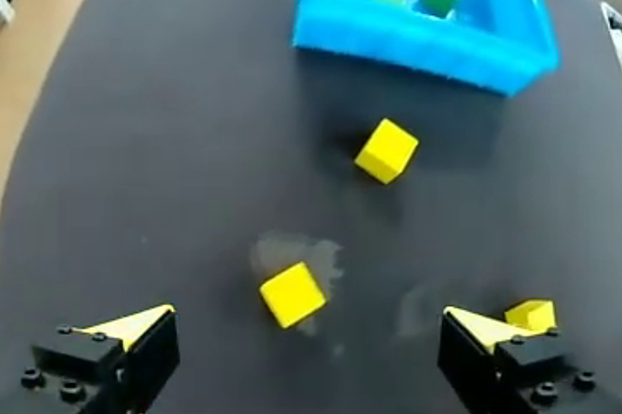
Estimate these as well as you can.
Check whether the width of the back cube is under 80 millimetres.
Yes.
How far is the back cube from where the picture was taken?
Around 218 millimetres.
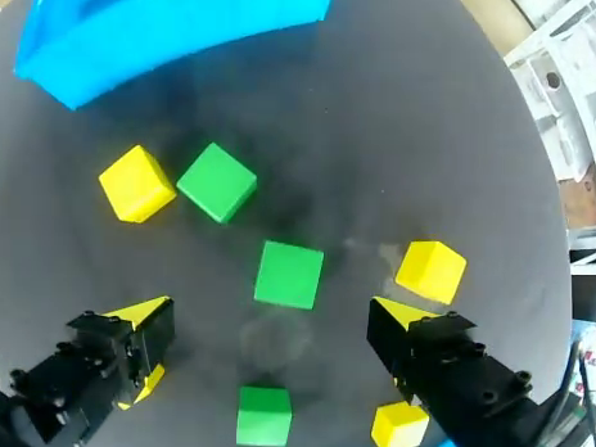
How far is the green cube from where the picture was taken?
Around 124 millimetres.
